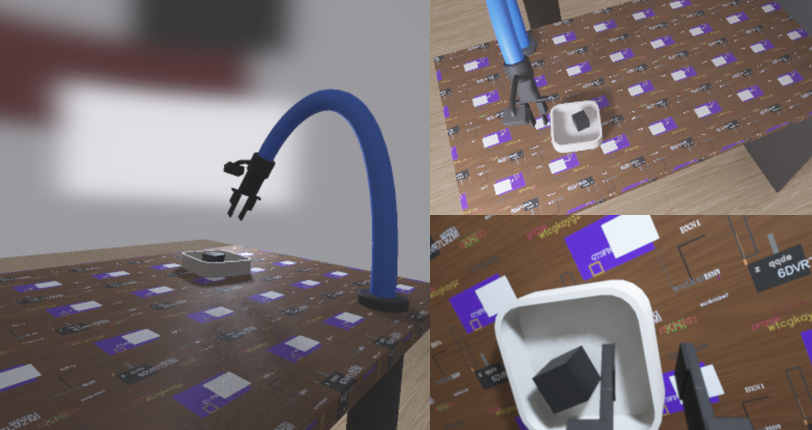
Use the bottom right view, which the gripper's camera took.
In the pointing direction, the distance still to close between the jaws and the tray at pixel (589, 329) is 4.4 inches.
The fingertips would come level with the block at pixel (568, 380) after a forward move of 2.5 inches.
The lateral correction needed for the tray at pixel (589, 329) is to the left.
